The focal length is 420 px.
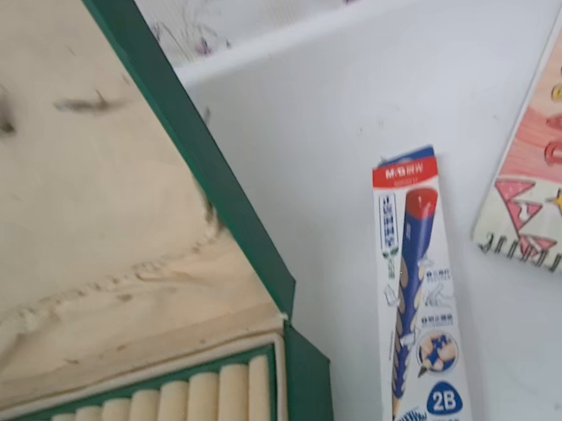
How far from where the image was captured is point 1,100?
0.199 m

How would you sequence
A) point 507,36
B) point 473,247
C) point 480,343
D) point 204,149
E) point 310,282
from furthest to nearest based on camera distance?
point 507,36
point 310,282
point 473,247
point 480,343
point 204,149

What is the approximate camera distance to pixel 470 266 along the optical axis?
0.247 metres

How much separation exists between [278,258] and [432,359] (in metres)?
0.099

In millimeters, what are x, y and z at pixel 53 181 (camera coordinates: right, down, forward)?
(-96, -11, 216)

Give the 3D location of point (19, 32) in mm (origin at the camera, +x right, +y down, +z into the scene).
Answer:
(-91, -60, 185)

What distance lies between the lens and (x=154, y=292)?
23.7cm

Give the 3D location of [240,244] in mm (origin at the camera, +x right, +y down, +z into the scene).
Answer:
(-16, 15, 207)

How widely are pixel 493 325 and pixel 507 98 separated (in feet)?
0.572

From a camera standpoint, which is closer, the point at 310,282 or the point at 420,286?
the point at 420,286

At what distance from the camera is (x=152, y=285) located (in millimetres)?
231

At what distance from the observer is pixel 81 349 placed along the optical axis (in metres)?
0.265

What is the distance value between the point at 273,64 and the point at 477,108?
0.216 metres

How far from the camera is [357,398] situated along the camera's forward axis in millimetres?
238

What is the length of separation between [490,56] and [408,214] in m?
0.169

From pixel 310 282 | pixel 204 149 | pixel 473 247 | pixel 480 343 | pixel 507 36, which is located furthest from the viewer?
pixel 507 36

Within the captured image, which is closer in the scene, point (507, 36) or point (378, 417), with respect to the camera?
point (378, 417)

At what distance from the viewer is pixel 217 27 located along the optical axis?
1.709 ft

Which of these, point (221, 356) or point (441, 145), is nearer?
point (221, 356)

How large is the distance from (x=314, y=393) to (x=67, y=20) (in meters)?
0.185

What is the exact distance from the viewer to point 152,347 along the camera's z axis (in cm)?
25.1

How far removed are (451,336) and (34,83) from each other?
0.218 meters

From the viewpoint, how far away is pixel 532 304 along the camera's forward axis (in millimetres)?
218
